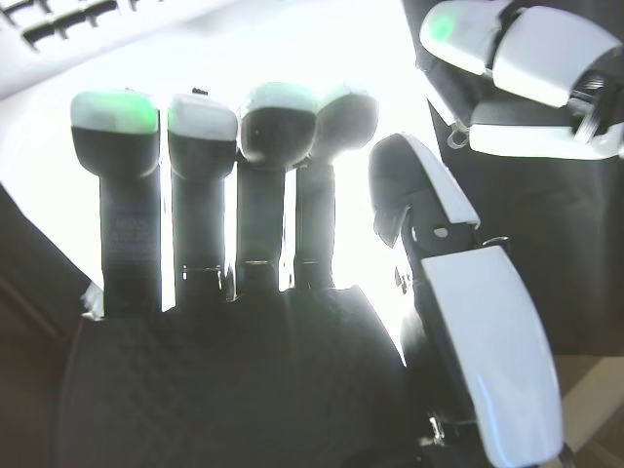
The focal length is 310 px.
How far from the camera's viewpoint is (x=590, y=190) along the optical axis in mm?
690

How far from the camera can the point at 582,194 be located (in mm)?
696
